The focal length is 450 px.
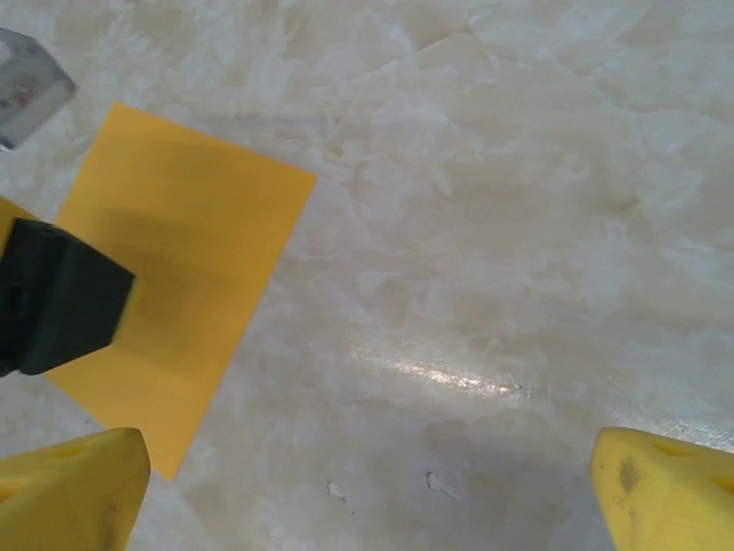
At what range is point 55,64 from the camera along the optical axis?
0.18m

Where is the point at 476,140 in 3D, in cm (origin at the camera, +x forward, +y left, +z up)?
(23.5, -5.7, 7.3)

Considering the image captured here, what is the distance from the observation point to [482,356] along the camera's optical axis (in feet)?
0.70

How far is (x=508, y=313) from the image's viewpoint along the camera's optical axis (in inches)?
8.37

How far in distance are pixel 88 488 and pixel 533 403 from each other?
176 millimetres

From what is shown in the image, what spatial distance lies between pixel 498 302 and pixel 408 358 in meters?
0.05

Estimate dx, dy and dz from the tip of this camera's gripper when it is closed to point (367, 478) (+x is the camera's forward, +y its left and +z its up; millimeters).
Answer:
(126, 0, -61)

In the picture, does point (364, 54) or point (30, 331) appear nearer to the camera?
point (30, 331)

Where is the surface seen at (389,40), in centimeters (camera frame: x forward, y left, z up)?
(26.6, -1.3, 14.2)

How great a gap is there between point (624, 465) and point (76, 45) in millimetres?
470

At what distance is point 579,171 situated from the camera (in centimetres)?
21.4

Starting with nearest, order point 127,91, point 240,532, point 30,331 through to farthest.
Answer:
point 30,331 < point 240,532 < point 127,91

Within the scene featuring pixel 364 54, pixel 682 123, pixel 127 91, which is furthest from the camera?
pixel 127 91

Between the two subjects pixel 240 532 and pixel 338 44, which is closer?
pixel 240 532

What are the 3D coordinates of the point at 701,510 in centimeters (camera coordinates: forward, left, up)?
(6.5, -4.9, -3.3)

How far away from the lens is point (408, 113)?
0.25m

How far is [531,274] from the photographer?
212 millimetres

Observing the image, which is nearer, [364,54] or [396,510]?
[396,510]

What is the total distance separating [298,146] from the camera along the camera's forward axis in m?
0.27

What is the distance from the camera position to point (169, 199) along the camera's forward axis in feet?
0.99

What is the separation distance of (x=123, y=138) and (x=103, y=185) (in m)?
0.04

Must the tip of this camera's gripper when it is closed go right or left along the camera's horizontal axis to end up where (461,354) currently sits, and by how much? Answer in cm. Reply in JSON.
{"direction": "right", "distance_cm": 4.5}

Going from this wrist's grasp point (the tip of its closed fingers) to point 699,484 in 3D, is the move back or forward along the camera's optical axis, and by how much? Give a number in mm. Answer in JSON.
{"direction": "back", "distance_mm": 27}

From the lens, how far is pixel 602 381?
19.4 centimetres

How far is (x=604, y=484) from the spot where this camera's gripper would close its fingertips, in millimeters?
48

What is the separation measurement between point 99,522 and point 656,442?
101 millimetres
